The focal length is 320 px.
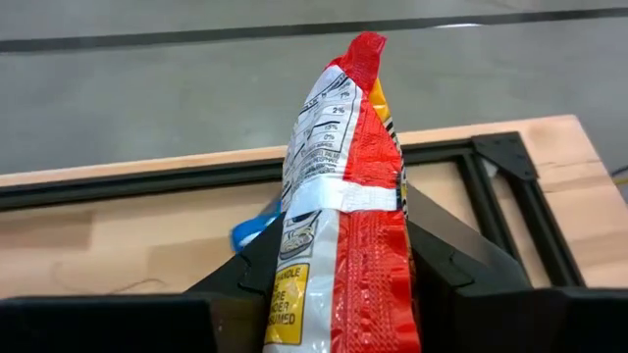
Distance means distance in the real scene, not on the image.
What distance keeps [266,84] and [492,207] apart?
4.061 feet

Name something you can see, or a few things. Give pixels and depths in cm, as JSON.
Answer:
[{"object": "snack bag", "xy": [344, 215], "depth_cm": 7.2}]

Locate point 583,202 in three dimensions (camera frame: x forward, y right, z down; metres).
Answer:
(0.359, 0.306, 0.031)

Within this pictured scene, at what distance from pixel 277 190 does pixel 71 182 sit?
0.670ft

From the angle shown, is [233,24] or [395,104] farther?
[233,24]

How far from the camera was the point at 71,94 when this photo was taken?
1.35m

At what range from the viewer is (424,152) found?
359 millimetres

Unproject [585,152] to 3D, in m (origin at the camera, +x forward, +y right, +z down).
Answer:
(0.390, 0.335, -0.028)

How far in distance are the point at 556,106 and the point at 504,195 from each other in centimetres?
148.2

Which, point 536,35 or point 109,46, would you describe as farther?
point 536,35

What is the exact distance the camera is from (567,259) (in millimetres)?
316

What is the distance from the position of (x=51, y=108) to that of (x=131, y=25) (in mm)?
540

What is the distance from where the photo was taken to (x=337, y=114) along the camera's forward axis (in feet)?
0.30

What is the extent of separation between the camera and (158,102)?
135.7 centimetres

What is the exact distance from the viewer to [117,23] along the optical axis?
1534mm

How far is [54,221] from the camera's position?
12.38 inches

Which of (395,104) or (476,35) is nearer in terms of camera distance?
(395,104)

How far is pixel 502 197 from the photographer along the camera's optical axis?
35.4 centimetres
